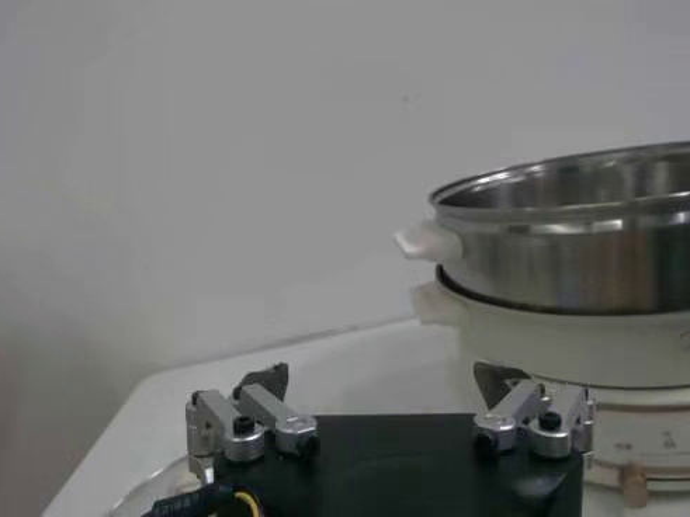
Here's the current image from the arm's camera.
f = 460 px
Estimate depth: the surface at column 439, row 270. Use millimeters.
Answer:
418
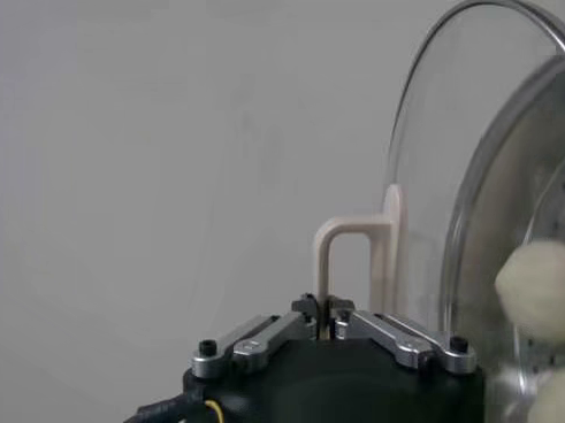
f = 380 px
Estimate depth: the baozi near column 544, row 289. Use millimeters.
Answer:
261
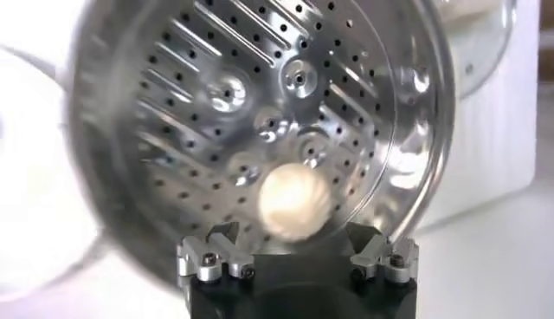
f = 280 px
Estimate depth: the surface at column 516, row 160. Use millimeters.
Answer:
615
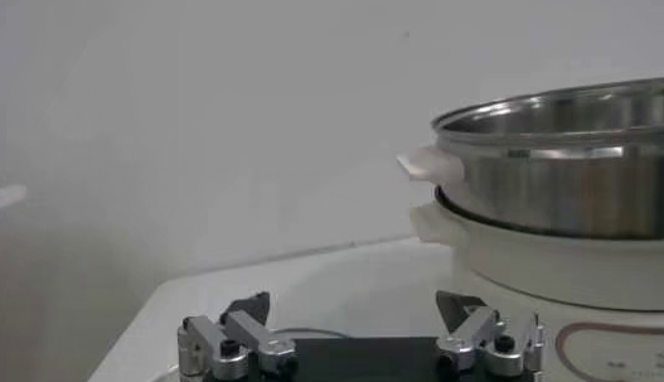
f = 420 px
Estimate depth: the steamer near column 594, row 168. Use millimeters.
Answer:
262
